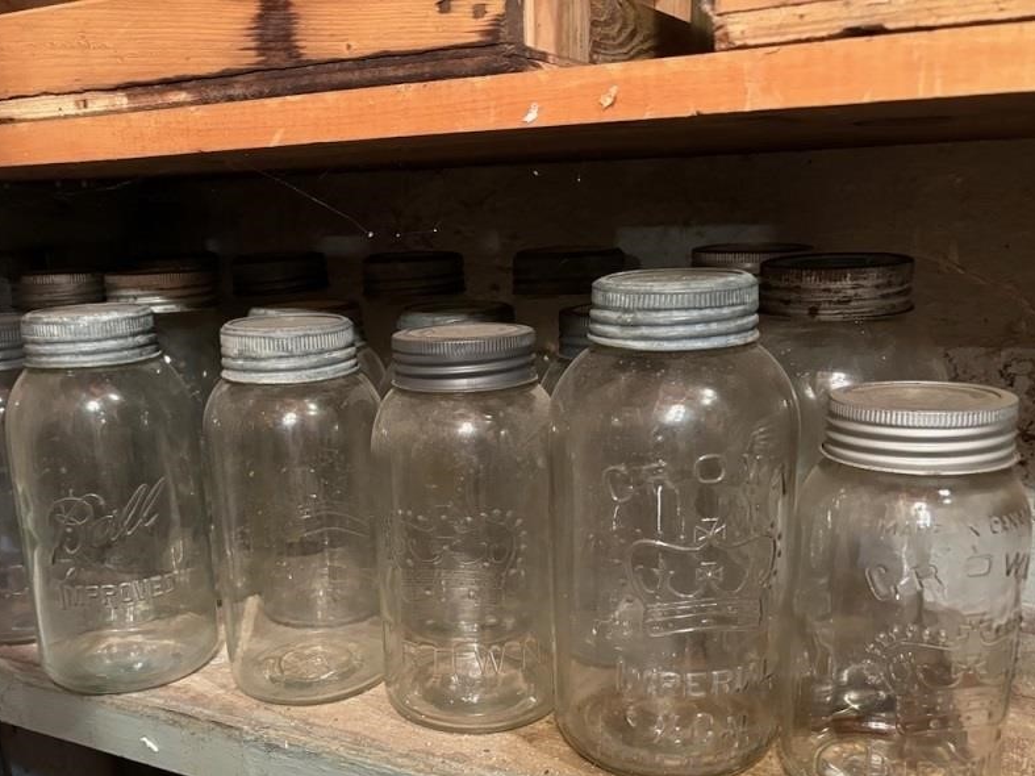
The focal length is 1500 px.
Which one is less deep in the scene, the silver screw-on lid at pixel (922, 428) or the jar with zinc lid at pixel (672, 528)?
When the silver screw-on lid at pixel (922, 428) and the jar with zinc lid at pixel (672, 528) are compared by distance to the camera, the closer is the silver screw-on lid.
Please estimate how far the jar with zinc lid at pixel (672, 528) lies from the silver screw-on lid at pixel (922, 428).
From the jar with zinc lid at pixel (672, 528) to the silver screw-on lid at pixel (922, 428) it is 12.5 cm.
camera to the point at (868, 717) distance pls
The estimated depth of the point at (868, 717) from the camera is 66.2 cm.
